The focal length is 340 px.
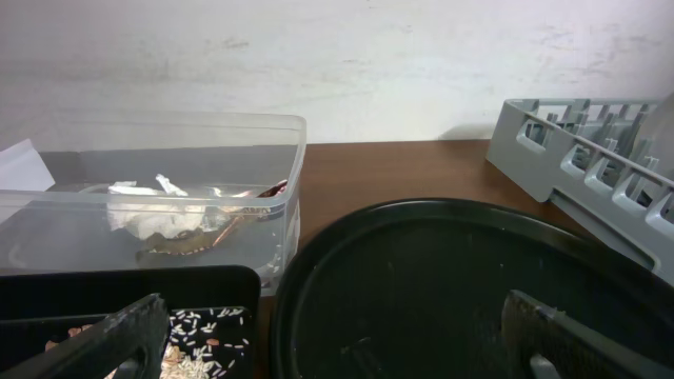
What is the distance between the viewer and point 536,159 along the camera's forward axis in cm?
49.4

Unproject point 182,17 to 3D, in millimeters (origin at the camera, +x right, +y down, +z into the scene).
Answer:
(-231, -257, 504)

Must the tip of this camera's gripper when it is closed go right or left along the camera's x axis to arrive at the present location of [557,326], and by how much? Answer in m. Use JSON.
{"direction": "right", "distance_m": 0.048}

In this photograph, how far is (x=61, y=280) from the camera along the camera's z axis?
0.882 feet

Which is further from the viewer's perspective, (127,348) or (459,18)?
(459,18)

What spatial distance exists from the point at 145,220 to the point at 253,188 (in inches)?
7.32

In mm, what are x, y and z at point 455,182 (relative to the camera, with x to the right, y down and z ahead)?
(182, -12, 529)

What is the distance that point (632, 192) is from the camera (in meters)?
0.373

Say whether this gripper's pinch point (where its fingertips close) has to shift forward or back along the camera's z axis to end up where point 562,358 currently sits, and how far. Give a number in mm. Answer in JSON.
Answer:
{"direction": "back", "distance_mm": 24}

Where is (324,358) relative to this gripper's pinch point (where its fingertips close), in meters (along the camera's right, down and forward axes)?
(-0.009, 0.097, 0.169)

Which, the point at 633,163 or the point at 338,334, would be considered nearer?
the point at 338,334

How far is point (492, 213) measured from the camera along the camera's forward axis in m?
0.431

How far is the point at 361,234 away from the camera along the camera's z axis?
15.55 inches

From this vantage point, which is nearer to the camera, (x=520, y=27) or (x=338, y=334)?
(x=338, y=334)

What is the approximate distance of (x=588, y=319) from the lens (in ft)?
0.999

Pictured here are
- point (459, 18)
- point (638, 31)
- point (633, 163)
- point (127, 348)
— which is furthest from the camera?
point (638, 31)

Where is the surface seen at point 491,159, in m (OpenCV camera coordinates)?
(0.269, -0.054, 0.598)

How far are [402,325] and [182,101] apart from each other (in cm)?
48.9

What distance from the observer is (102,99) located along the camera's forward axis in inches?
21.23

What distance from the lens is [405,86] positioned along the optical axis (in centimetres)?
61.4

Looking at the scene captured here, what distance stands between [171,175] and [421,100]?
0.441 metres

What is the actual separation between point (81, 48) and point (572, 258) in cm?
71.1

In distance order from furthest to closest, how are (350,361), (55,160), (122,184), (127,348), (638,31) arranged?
(638,31) > (122,184) > (55,160) > (350,361) > (127,348)

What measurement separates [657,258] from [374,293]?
0.926 ft

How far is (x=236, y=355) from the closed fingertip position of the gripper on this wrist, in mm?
208

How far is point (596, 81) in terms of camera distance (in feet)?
2.211

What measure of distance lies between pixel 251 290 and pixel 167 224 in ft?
0.286
